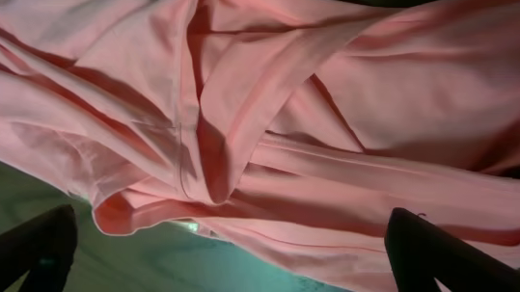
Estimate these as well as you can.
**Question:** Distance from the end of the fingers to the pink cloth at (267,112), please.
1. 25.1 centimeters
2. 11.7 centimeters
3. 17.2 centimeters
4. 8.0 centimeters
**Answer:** 2

